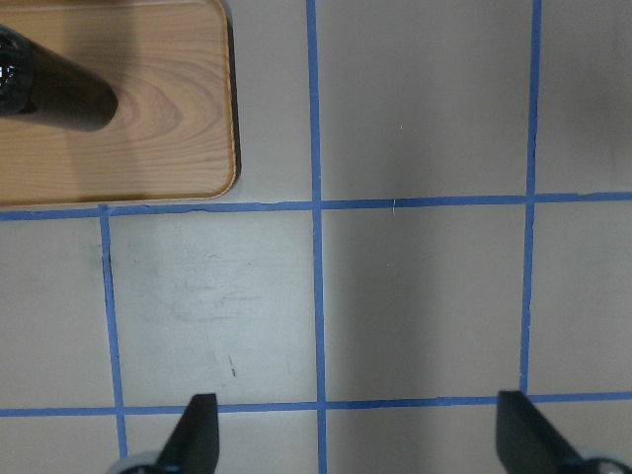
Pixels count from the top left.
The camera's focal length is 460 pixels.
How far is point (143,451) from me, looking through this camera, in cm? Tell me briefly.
Close to 55.2 centimeters.

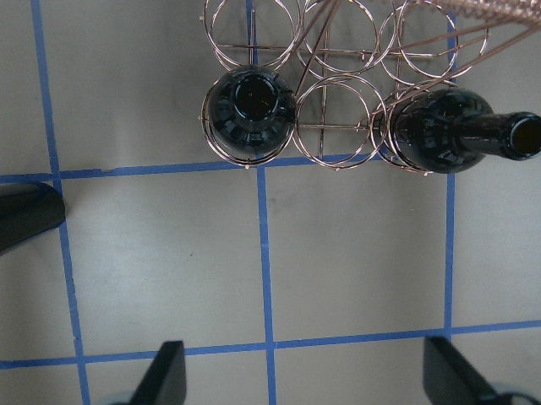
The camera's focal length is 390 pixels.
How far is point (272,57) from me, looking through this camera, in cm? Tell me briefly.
Close to 45.8 centimeters.

